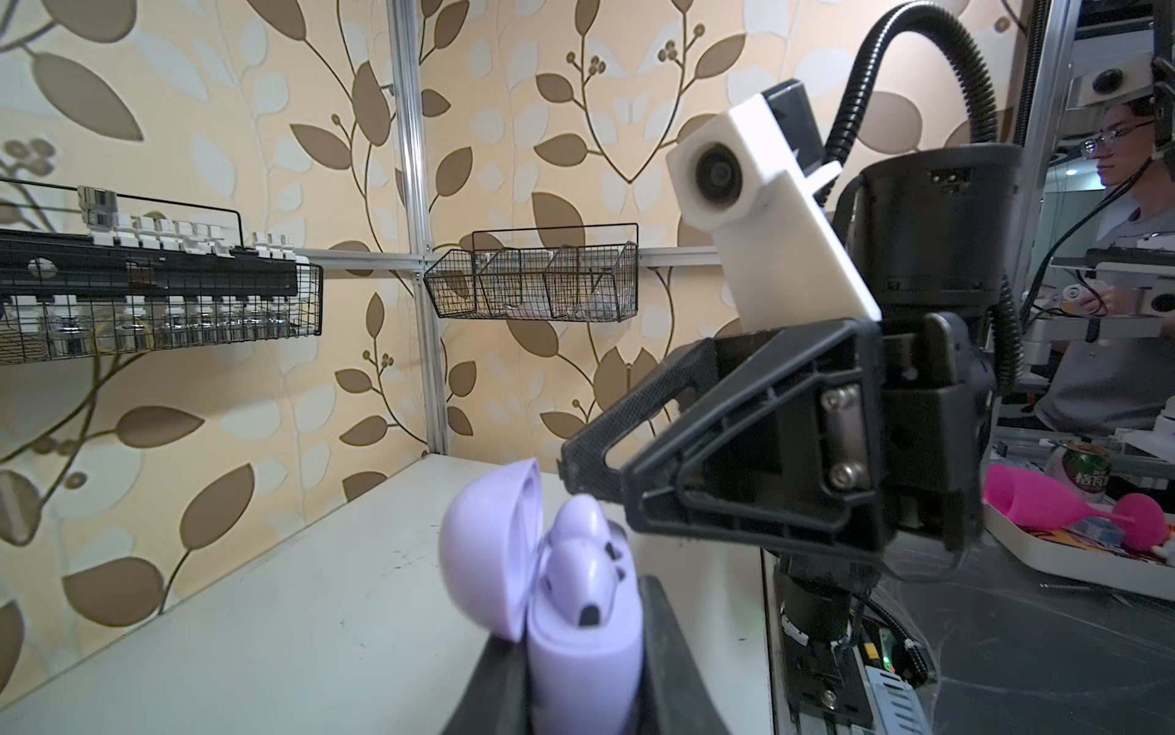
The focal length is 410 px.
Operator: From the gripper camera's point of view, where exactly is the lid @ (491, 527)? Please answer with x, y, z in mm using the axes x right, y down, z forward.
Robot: (-17, 27, 75)
